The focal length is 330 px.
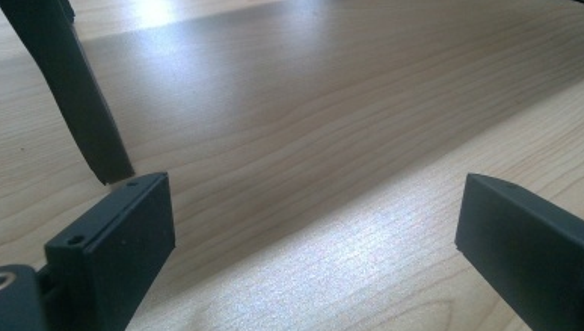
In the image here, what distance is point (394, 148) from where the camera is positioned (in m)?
0.179

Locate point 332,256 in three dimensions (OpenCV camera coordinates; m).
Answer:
(0.017, 0.037, 0.134)

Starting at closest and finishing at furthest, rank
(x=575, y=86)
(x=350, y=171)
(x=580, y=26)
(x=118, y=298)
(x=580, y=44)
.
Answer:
1. (x=118, y=298)
2. (x=350, y=171)
3. (x=575, y=86)
4. (x=580, y=44)
5. (x=580, y=26)

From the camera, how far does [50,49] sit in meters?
0.101

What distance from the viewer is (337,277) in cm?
12.8

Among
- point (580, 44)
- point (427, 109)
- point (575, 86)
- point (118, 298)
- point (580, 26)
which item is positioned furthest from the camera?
point (580, 26)

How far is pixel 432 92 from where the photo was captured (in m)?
0.217

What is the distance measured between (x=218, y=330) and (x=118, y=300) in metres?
0.056

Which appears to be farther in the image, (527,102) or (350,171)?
(527,102)

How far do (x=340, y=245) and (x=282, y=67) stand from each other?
14.1cm

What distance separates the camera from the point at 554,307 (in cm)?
6.3

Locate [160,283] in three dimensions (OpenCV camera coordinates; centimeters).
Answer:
(-5.0, 4.5, 12.3)

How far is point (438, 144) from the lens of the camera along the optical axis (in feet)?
0.601

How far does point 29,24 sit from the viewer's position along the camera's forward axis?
9.5cm

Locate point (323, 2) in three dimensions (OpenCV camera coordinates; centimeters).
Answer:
(3.0, -15.6, 31.3)

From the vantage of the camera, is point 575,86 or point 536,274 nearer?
point 536,274

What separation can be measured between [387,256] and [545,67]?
218 mm

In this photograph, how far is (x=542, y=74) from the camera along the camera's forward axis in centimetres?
23.8

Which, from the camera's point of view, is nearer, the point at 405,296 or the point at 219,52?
the point at 405,296

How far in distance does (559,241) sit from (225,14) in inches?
11.38

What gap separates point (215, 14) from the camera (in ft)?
0.936

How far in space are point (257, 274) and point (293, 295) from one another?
0.053 feet

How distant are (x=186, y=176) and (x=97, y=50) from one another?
15.0cm
